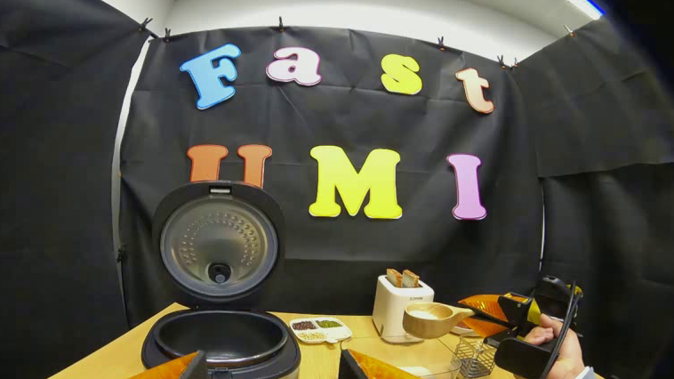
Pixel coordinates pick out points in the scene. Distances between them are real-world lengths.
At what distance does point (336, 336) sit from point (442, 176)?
0.787 m

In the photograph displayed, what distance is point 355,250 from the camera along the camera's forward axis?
99.5cm

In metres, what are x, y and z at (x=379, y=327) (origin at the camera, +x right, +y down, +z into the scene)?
(0.132, 0.421, 0.691)

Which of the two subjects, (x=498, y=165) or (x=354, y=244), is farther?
(x=498, y=165)

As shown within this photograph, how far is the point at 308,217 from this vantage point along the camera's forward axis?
3.306ft

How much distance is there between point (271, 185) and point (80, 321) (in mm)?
927

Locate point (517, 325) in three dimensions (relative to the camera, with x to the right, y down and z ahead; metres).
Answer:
(0.247, 0.178, 0.273)

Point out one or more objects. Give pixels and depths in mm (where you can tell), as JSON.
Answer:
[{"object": "rice cooker", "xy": [237, 373], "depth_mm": 242}, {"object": "wooden spoon", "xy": [429, 319]}]

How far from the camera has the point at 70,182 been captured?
646 mm

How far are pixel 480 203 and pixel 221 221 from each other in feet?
3.367

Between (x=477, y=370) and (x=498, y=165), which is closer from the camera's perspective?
(x=477, y=370)

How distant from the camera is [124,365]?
32.3 centimetres

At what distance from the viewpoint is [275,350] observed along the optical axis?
298 millimetres

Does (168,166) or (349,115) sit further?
(349,115)

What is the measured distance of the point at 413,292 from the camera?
65.4 centimetres

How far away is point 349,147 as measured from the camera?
109.1cm

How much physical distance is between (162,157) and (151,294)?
62.5 cm

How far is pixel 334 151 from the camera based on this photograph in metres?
1.080
